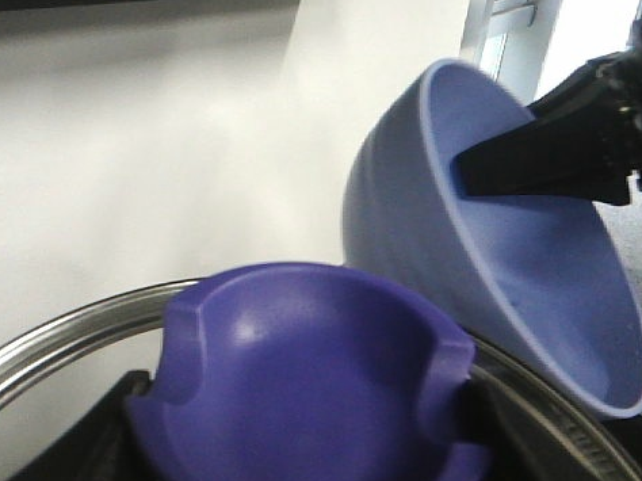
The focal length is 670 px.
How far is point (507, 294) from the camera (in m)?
0.301
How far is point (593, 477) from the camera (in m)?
0.083
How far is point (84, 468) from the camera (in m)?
0.082
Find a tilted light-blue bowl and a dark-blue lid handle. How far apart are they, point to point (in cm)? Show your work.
Tilted light-blue bowl: pixel (515, 260), depth ≈ 31.1 cm
Dark-blue lid handle: pixel (309, 423), depth ≈ 11.4 cm
Difference in the image plane ≈ 9.7 cm
Depth difference = 31.1 - 11.4 = 19.7 cm
Straight-line distance = √(difference in the image plane² + depth difference²) = √(9.7² + 19.7²) = 22.0 cm
